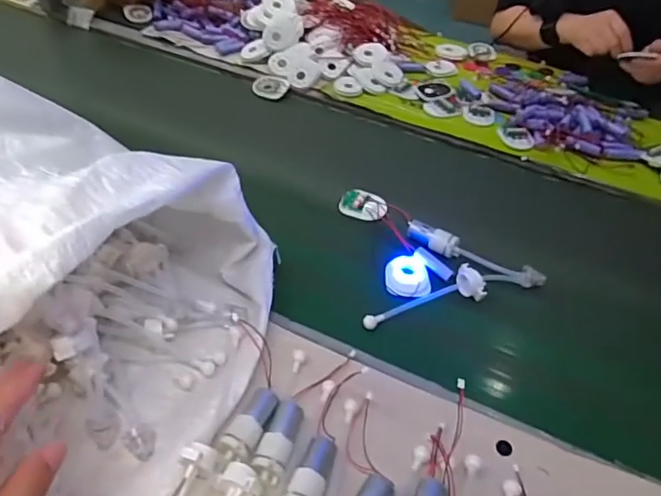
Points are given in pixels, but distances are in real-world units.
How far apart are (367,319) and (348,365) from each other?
0.06 metres

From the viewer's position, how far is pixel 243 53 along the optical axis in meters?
0.93

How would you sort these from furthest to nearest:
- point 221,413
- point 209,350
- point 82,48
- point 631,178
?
point 82,48
point 631,178
point 209,350
point 221,413

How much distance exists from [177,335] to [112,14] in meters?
0.81

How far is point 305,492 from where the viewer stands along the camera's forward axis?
1.300 feet

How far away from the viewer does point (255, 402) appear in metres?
0.45

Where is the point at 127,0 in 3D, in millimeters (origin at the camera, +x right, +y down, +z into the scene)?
(-413, -503, 1056)

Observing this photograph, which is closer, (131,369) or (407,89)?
(131,369)

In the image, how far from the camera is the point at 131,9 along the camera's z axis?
1.04m

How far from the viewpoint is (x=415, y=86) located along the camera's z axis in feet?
2.89

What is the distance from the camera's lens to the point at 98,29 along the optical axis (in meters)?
1.03

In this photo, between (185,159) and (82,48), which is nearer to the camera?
(185,159)

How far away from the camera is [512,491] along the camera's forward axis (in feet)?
1.36

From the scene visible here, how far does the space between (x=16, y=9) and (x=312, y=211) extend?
0.81 metres

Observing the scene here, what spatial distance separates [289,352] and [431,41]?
0.78 meters

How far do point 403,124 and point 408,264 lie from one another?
0.32m

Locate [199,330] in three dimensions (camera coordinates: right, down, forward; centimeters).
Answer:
(-12.7, 8.0, 50.6)

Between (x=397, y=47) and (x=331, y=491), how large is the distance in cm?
82.6

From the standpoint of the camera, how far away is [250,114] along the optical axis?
896 millimetres

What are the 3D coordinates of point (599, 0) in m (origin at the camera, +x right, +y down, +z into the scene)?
(0.704, -0.648, 1.350)

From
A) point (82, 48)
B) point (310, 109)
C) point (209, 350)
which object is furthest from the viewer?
point (82, 48)

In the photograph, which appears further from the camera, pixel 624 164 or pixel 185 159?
pixel 624 164

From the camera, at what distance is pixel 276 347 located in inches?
19.78
